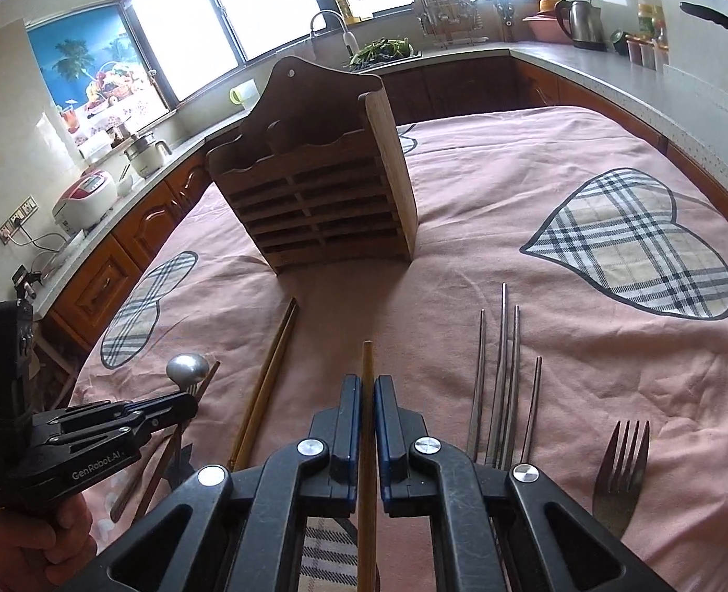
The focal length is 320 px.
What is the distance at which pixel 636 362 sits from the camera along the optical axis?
0.136 meters

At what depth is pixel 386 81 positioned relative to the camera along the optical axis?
1.052m

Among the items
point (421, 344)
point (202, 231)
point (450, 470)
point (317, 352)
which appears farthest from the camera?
point (202, 231)

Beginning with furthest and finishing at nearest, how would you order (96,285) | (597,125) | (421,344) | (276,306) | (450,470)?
(96,285) > (597,125) > (276,306) > (421,344) > (450,470)

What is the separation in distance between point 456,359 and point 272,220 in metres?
0.188

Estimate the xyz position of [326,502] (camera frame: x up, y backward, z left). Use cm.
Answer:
(-4.6, -6.0, 0.8)

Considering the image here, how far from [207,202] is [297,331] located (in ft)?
1.527

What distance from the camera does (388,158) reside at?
214 millimetres

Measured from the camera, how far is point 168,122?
1689mm

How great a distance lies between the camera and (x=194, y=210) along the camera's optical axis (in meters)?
0.559

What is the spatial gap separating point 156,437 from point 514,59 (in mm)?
1353

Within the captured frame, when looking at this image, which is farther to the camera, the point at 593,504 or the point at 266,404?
the point at 266,404

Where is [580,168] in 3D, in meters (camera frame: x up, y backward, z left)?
(0.143, -0.278, -0.240)

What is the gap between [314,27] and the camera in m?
1.303

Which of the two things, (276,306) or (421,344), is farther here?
(276,306)

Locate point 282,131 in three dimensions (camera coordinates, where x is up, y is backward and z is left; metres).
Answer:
(0.120, -0.208, 0.059)

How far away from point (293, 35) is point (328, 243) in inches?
79.43

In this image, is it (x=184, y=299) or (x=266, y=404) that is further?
(x=184, y=299)

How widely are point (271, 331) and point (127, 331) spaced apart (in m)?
0.247

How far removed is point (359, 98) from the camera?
17.8 cm

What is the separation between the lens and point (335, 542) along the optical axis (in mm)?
131

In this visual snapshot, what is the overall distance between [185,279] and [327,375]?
27.7 cm

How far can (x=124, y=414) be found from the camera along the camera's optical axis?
0.169 m
